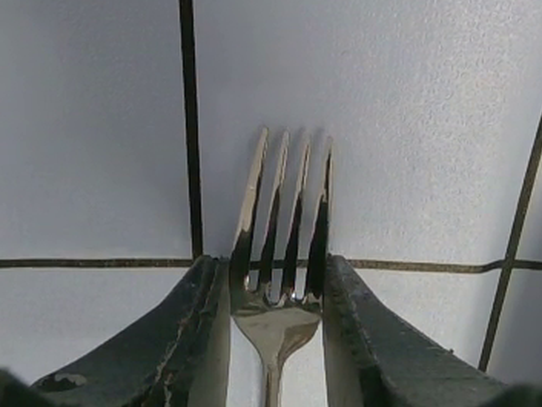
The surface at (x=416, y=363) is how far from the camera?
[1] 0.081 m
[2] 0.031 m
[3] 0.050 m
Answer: 1
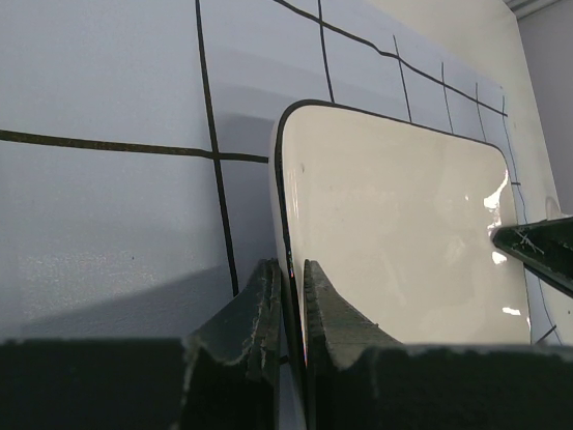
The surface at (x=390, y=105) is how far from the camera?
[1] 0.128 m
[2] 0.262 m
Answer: 2
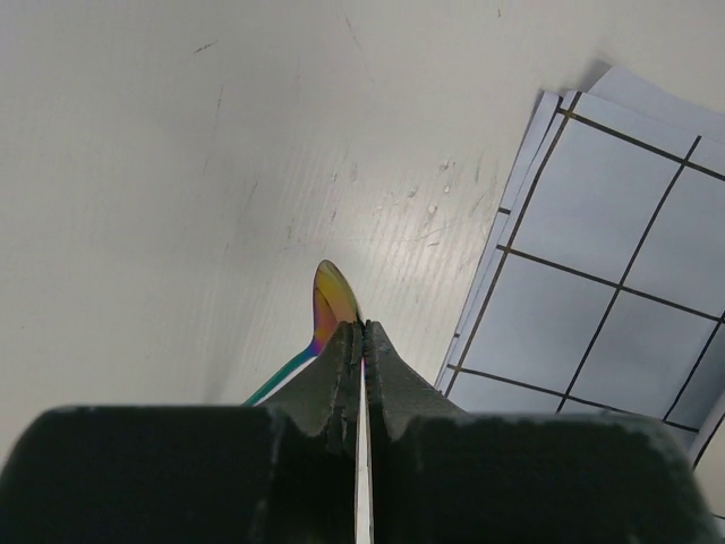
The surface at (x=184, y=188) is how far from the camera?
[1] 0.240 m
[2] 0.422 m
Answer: 1
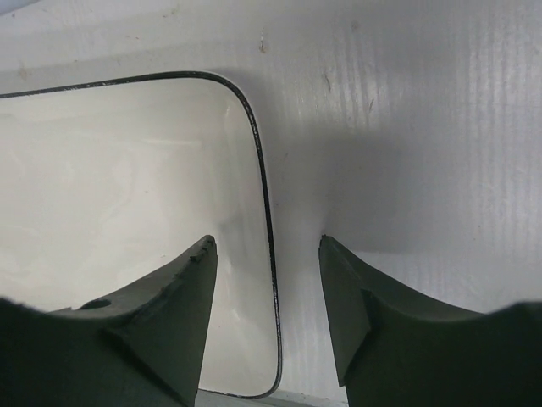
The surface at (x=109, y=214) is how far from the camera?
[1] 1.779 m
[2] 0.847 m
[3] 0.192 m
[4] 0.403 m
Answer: 3
